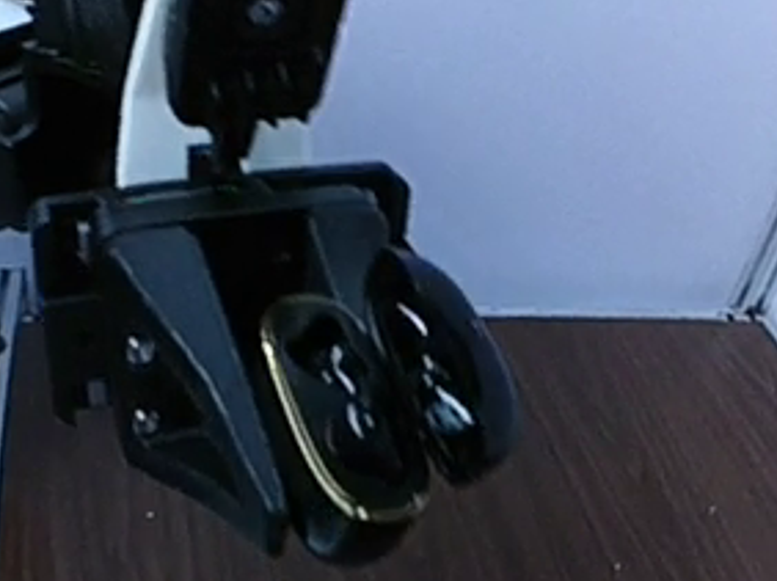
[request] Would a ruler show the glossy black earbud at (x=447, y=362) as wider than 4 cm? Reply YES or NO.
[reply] NO
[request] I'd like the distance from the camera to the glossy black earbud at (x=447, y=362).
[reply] about 6.9 in
